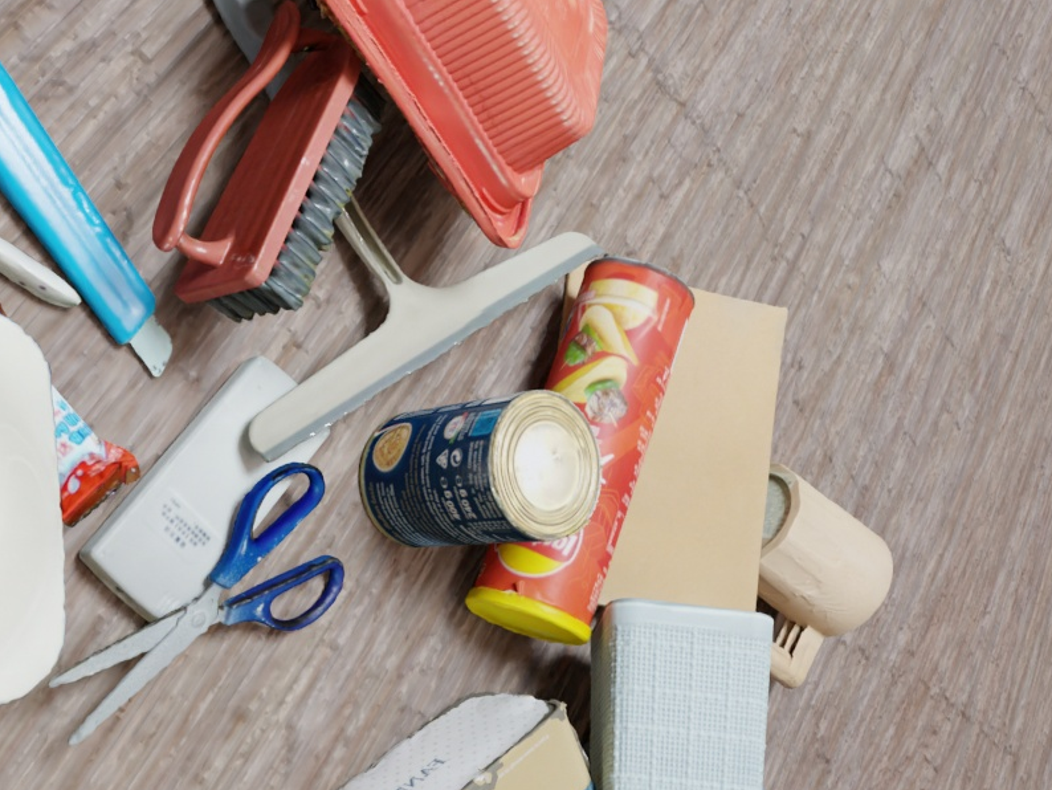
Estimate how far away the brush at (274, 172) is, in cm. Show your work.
Edges: (323, 30), (191, 304)
Real size across the line of sight ≈ 13.7 cm
Size in pixels = sqrt((323 - 191)^2 + (304 - 30)^2) = 304 px
Focal length ≈ 1220 px
Distance = focal length * real size / size in pixels = 1220 * 13.7 / 304 = 55.0 cm
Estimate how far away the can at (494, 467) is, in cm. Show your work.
Edges: (358, 479), (599, 461)
Real size across the line of sight ≈ 12.4 cm
Size in pixels = sqrt((599 - 358)^2 + (479 - 461)^2) = 242 px
Distance = focal length * real size / size in pixels = 1220 * 12.4 / 242 = 62.5 cm
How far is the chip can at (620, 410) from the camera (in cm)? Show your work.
Edges: (645, 263), (522, 635)
Real size across the line of sight ≈ 22.3 cm
Size in pixels = sqrt((645 - 522)^2 + (635 - 263)^2) = 392 px
Distance = focal length * real size / size in pixels = 1220 * 22.3 / 392 = 69.4 cm
